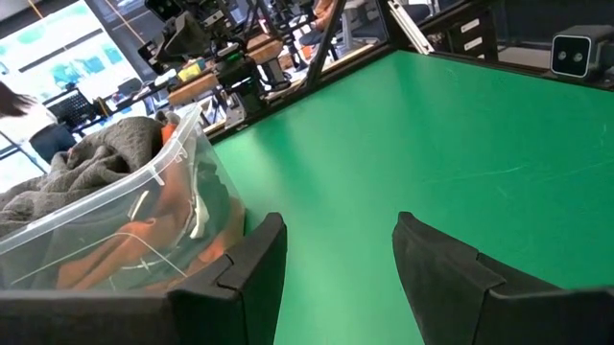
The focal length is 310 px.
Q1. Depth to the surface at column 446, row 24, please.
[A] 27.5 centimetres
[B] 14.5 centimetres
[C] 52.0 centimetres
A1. C

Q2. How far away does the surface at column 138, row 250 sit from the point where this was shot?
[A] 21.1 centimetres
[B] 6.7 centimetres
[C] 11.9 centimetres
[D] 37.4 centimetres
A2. A

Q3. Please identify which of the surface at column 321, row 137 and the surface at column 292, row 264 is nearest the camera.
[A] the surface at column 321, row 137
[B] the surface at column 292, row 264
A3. B

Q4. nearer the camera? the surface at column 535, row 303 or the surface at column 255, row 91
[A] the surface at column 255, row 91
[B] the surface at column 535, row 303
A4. B

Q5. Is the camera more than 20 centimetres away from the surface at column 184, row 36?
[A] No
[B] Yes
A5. B

